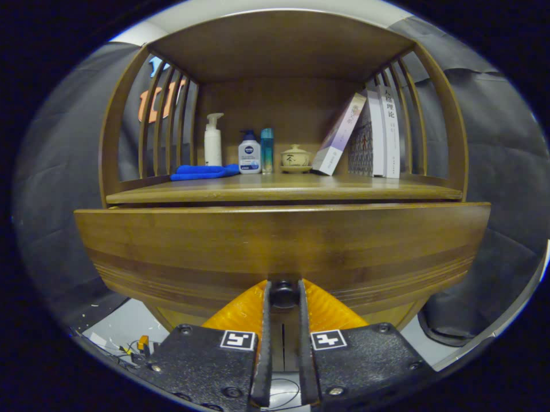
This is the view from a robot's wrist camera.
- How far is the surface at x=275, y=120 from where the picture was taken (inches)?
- About 18.8 in.
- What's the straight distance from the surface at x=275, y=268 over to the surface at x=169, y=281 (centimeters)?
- About 12.5 cm.
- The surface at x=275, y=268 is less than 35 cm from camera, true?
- Yes.
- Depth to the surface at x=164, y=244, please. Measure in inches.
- About 6.1 in.
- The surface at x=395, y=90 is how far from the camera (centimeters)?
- About 28.5 cm.
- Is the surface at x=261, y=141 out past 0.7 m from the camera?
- No.
